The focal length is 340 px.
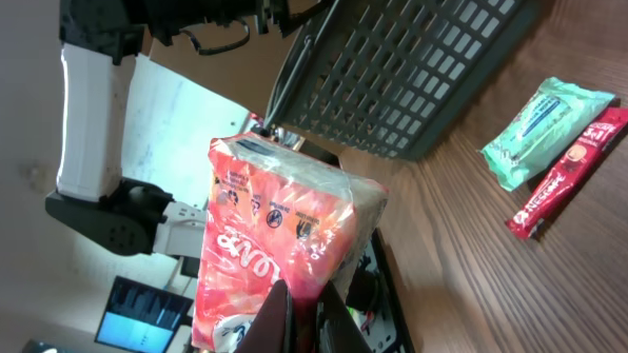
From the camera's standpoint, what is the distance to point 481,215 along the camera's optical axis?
0.441 metres

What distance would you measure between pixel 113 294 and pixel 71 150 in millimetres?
1438

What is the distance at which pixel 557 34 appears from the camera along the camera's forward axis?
0.446 metres

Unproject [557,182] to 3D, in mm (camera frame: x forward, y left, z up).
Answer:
(353, -250, -6)

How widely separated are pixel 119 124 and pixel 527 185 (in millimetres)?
481

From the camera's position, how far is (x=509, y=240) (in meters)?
0.388

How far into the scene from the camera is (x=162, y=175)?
2831 mm

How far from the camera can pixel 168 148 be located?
9.002 feet

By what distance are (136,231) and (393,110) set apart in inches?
16.32

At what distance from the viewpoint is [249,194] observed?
104 mm

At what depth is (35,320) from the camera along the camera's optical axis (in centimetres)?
323.7

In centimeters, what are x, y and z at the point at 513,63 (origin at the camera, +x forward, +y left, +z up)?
(50.0, -29.2, 16.5)

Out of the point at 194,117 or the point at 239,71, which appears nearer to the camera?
the point at 239,71

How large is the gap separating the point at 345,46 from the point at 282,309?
46.2 cm

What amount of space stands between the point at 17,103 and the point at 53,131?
0.983 ft

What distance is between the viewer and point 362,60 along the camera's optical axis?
1.636 feet

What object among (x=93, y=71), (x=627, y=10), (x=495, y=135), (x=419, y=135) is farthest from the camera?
(x=419, y=135)

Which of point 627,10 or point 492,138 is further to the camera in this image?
point 492,138

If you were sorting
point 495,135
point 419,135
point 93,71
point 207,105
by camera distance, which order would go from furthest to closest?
point 207,105, point 419,135, point 495,135, point 93,71

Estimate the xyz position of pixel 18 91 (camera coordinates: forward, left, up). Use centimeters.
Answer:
(246.5, 221.3, 63.9)

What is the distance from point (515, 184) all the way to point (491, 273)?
0.104 m

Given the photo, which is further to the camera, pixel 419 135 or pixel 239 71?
pixel 239 71

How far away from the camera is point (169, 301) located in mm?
1563
